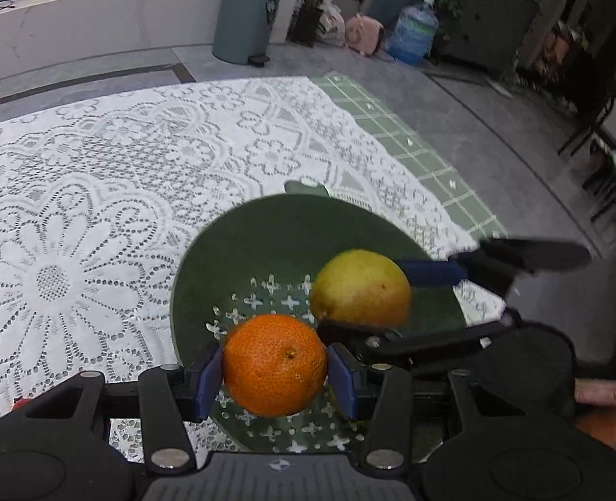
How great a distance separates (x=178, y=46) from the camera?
143.3 centimetres

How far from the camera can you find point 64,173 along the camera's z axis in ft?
1.03

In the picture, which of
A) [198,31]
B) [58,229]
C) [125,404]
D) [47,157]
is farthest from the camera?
[198,31]

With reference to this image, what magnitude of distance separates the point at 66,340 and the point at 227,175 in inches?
9.16

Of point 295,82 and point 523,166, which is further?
point 523,166

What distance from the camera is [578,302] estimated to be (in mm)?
132

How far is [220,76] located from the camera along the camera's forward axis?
134.2 centimetres

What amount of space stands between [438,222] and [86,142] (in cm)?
43.4

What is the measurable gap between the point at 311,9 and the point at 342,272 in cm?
197.4

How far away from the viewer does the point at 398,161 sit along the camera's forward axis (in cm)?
50.1

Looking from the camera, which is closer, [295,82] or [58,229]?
[58,229]

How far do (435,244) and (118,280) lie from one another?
0.34 metres

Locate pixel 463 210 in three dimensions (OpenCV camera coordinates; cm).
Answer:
(21.7, -5.6, 47.7)

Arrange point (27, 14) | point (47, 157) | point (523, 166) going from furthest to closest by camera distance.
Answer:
point (523, 166), point (27, 14), point (47, 157)

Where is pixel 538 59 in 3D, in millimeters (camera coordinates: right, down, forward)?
(2976, -2433, 3494)

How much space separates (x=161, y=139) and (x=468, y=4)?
2742 millimetres

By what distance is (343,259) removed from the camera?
0.709 ft

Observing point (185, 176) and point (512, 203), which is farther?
point (512, 203)

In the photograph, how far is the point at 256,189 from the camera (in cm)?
37.7

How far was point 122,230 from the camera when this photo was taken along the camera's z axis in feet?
0.97

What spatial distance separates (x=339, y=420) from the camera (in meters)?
0.25

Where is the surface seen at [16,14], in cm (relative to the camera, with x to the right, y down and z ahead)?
(-109.0, -94.2, 83.9)

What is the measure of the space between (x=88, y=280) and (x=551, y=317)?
0.31 meters
